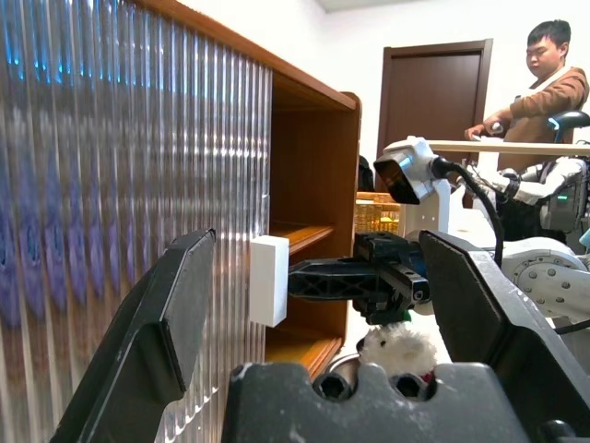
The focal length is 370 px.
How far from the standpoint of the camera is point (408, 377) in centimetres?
6.2

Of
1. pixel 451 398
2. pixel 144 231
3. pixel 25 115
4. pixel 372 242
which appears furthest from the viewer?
pixel 372 242

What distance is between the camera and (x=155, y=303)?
7.1 centimetres

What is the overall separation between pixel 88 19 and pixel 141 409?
0.554 ft

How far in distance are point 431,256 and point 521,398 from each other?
0.143 feet

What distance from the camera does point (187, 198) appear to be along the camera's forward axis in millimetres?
233

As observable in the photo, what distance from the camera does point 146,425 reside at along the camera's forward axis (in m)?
0.068

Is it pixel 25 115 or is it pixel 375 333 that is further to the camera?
pixel 375 333

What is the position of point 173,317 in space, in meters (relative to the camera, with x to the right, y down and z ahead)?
(-0.024, 0.019, 0.071)

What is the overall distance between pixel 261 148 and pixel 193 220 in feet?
0.308

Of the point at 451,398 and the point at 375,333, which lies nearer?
the point at 451,398

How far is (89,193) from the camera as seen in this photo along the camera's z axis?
16.9 cm

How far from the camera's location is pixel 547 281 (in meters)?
0.301

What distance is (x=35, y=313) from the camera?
15.4 cm

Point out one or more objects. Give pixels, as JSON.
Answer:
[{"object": "person", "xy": [543, 83]}, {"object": "dark brown door", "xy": [434, 93]}, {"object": "white wall", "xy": [276, 27]}]

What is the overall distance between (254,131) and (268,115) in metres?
0.024

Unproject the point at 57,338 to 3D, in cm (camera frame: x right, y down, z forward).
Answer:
(-11.0, 5.4, 16.4)

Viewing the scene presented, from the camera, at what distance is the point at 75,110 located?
0.521 ft
